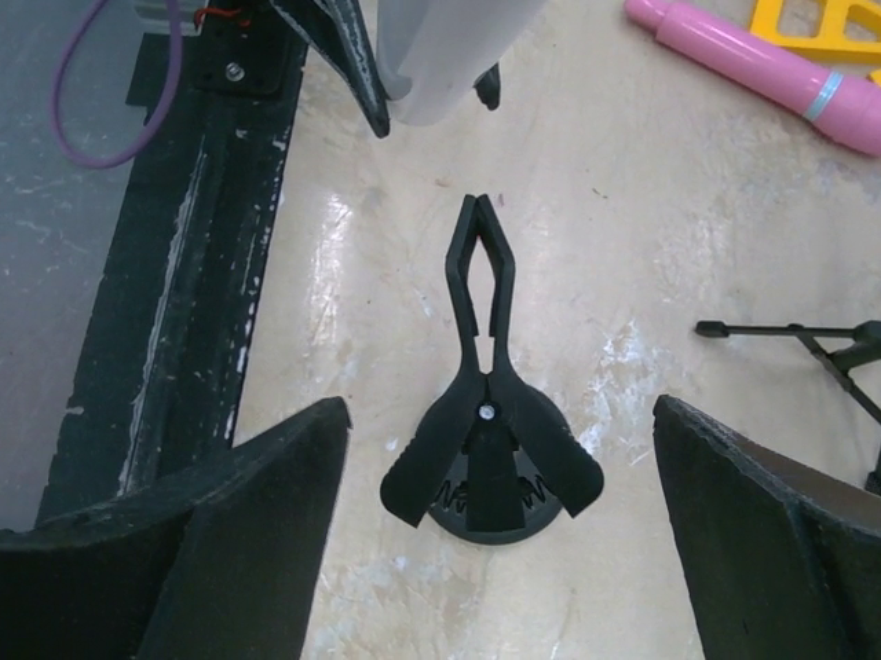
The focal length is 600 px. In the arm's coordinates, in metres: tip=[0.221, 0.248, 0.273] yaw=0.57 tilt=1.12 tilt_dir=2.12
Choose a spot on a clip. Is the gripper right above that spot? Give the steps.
Clip: at (486, 454)
Spot straight below the gripper: (494, 443)
Offset right in the picture ~ -0.002 m
Offset up in the picture ~ -0.003 m
Picture right, in the arm's axes = (cos(yaw), sin(yaw)) = (cos(0.57), sin(0.57)) = (0.842, 0.540)
Picture up, in the arm's axes = (-sin(yaw), cos(yaw)) = (-0.540, 0.842)
Move = offset right * picture right + offset up * picture up = -0.002 * (0.842, 0.540) + (-0.003) * (-0.540, 0.842) = (0.000, -0.004) m
Goal = tip + move = (0.221, 0.248) + (0.000, -0.004) = (0.221, 0.244) m
Distance to move = sqrt(0.000**2 + (-0.004)**2) = 0.004 m
Lined up (within 0.02 m)? 0.004 < 0.02, so yes
